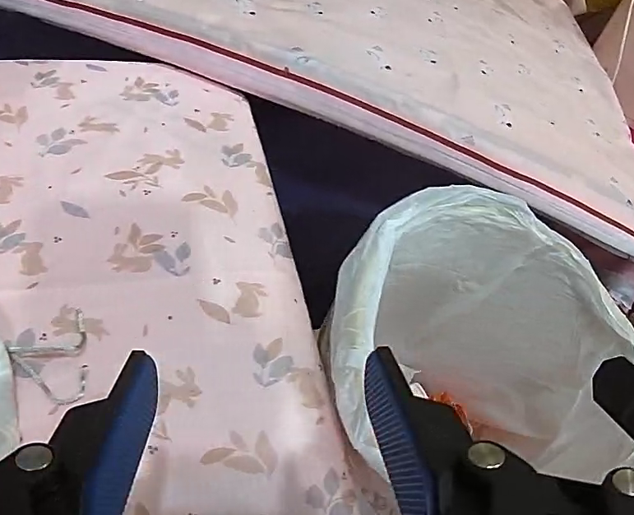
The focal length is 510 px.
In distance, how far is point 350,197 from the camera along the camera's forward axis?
486 mm

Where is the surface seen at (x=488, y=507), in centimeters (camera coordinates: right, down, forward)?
(2.8, 3.9, 6.9)

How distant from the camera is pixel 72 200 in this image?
0.276 metres

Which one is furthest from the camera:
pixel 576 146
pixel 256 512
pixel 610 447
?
pixel 576 146

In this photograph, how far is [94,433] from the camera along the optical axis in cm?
8.1

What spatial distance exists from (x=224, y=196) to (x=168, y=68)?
0.505ft

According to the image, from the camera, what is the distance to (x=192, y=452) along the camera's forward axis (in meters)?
0.215

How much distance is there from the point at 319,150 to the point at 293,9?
13.8 centimetres

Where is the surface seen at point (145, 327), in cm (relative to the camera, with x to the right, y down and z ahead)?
(-8.6, 3.6, 24.5)

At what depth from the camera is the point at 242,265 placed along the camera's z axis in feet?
0.932

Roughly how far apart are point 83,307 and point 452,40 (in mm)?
469

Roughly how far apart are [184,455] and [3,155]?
0.222 m

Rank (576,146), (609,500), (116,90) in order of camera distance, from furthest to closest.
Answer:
(576,146), (116,90), (609,500)

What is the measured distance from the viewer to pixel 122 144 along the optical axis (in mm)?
316

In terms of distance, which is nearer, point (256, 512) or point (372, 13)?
point (256, 512)

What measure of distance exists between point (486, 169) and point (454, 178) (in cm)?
2.9

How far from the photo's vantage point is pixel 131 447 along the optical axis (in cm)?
9.1

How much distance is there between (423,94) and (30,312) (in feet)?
1.102

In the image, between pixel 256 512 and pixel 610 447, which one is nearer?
pixel 256 512

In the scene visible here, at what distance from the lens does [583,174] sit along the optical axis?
1.344 feet

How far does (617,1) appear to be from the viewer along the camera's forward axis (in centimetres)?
73.3

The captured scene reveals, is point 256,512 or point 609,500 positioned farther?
point 256,512

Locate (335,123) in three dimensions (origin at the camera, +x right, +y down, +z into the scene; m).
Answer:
(0.016, -0.107, 0.397)
